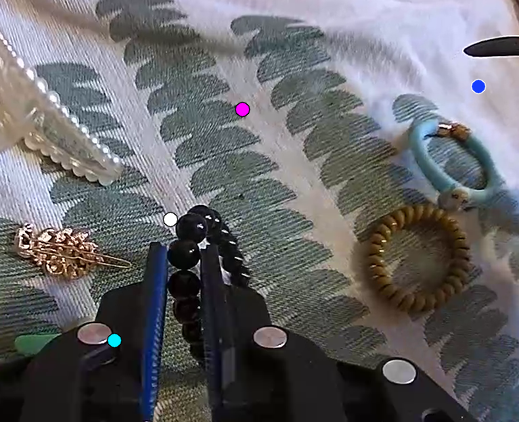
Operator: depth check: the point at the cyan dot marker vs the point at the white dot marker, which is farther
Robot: point at the white dot marker
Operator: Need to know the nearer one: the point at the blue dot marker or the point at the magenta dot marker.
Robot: point at the magenta dot marker
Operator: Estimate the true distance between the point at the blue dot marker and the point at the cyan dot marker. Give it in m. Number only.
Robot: 0.299
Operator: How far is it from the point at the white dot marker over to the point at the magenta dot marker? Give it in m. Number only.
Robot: 0.072
